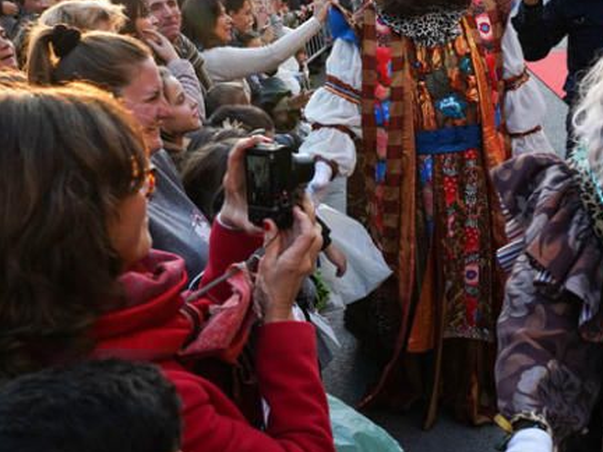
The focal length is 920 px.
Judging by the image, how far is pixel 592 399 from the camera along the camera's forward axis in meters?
1.76

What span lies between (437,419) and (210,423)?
2.53 metres

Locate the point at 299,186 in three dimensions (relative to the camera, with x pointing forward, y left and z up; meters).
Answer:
(1.91, 0.00, 0.08)

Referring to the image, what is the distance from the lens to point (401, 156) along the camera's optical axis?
356 cm

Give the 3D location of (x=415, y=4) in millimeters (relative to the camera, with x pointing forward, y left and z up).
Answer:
(3422, -427, 824)

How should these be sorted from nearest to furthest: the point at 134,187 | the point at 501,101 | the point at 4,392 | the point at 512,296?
1. the point at 4,392
2. the point at 134,187
3. the point at 512,296
4. the point at 501,101

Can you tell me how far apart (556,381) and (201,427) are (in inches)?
28.2

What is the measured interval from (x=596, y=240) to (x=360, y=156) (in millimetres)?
2057

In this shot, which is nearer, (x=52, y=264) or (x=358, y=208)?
(x=52, y=264)

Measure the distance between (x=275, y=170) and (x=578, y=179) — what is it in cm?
60

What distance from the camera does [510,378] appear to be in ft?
5.48

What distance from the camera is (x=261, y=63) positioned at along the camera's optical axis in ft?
16.8

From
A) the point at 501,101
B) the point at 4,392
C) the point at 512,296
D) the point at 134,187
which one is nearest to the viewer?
the point at 4,392

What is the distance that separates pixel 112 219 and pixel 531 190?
0.86 metres

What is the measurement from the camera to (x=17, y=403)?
3.73 ft

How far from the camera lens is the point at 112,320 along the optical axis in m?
1.39

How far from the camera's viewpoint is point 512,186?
6.05 feet

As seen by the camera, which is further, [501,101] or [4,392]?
[501,101]

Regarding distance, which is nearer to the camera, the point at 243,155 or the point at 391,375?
the point at 243,155

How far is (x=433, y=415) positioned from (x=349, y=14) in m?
1.65

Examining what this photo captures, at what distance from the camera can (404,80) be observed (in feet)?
11.4

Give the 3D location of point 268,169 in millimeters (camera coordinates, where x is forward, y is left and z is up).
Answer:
(1855, 61, 112)

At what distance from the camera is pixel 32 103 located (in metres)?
1.37
